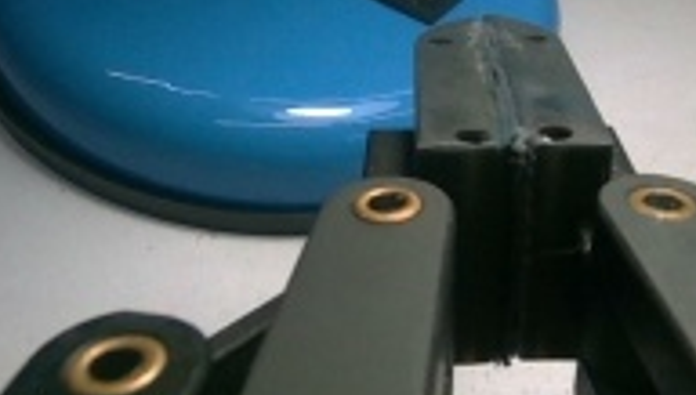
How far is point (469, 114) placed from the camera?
0.285 ft

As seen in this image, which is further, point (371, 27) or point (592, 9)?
point (592, 9)

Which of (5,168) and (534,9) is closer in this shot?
(5,168)

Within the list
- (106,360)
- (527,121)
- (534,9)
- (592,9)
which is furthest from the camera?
(592,9)

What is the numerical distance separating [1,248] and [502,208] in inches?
4.17

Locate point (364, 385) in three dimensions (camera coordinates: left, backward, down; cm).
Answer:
(-0.1, -5.6, 1.3)

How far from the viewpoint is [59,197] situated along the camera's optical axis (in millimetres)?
162

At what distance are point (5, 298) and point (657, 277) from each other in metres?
0.119

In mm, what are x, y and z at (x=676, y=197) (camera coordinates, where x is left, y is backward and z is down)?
(-33, -75, 0)

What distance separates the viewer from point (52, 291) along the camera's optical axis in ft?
0.489

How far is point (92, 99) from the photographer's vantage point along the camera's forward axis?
15.4 centimetres

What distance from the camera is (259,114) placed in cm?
15.2

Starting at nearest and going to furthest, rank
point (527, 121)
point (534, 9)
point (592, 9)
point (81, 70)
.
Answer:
point (527, 121), point (81, 70), point (534, 9), point (592, 9)

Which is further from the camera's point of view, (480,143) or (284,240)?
(284,240)

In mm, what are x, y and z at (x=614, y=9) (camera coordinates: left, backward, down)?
(-82, -230, -58)

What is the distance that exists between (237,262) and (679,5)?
167mm

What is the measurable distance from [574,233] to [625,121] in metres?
0.125

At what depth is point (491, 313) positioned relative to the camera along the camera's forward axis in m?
0.088

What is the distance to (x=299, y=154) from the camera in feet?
0.502

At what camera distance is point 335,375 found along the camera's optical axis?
0.057 m

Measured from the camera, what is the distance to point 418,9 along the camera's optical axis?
0.175 metres

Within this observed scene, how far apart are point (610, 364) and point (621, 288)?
0.041 feet

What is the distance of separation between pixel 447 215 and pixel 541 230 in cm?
1.5
